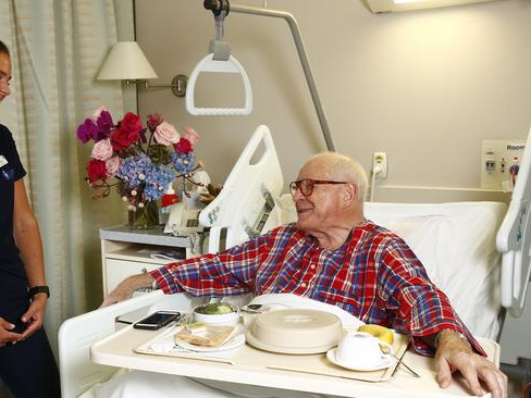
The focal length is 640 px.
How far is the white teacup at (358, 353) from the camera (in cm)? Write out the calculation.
Edges: (334, 355), (390, 355)
Physical size ≈ 9.8 cm
Apparent size = 390 - 334 = 56 px
Distance from the camera = focal length × physical size / apparent size = 640 × 9.8 / 56 = 112.0 cm
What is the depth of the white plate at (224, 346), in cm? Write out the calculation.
Edges: (176, 346), (245, 340)
Physical size ≈ 13.6 cm
Apparent size = √((245 - 176)² + (346 - 340)²) = 69 px
Distance from the camera = focal length × physical size / apparent size = 640 × 13.6 / 69 = 126.1 cm
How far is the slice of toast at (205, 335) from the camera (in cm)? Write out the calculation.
Edges: (175, 335), (231, 336)
Physical size ≈ 11.5 cm
Apparent size = √((231 - 175)² + (336 - 335)²) = 56 px
Distance from the camera = focal length × physical size / apparent size = 640 × 11.5 / 56 = 131.4 cm
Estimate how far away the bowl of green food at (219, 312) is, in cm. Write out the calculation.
Edges: (192, 313), (239, 313)
Physical size ≈ 10.6 cm
Apparent size = 239 - 192 = 47 px
Distance from the camera = focal length × physical size / apparent size = 640 × 10.6 / 47 = 144.3 cm
